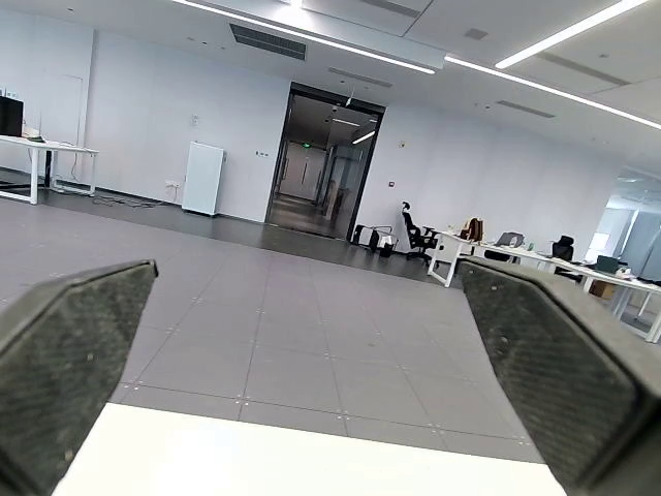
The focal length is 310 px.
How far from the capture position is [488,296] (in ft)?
0.265

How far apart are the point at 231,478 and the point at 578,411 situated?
14.92 inches

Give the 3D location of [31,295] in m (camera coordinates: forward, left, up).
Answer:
(0.063, 0.059, -0.007)

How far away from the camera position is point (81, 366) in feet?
0.211

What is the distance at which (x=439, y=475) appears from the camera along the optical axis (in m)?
0.403

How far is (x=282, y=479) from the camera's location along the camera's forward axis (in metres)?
0.348

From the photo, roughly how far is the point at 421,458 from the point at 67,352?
476mm

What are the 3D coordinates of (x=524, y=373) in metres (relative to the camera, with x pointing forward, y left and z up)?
(0.068, -0.043, -0.025)

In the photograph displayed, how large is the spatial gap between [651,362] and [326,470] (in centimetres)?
40.4

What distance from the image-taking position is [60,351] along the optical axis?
2.30 inches

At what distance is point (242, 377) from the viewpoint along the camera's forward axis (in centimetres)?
148.1

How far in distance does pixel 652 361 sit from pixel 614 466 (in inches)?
0.70

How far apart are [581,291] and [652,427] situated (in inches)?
1.09

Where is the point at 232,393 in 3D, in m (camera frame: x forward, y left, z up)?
(1.376, 0.411, -0.587)

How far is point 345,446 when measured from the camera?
1.352ft

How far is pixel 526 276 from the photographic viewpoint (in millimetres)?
69

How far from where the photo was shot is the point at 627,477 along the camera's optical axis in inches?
1.86
